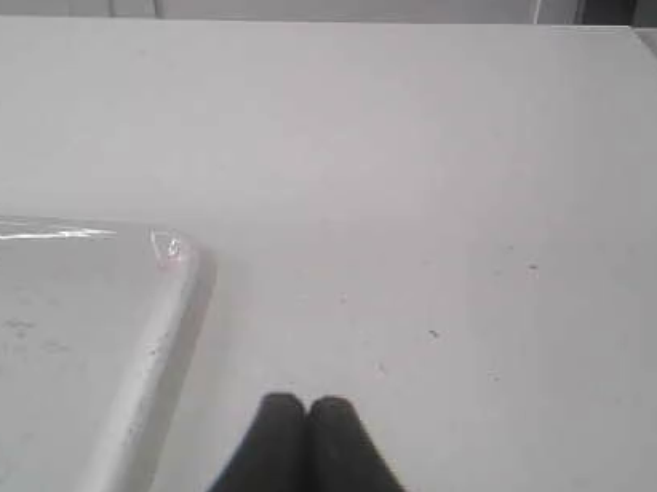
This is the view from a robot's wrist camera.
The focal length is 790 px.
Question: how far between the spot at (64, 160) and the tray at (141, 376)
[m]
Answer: ~0.207 m.

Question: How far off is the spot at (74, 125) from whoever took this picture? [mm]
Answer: ~535 mm.

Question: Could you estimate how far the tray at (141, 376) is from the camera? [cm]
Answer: ~34.5 cm.

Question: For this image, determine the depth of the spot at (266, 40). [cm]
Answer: ~66.6 cm.

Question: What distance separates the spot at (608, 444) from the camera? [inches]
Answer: ~12.7 in.

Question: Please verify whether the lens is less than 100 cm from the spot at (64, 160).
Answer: Yes.

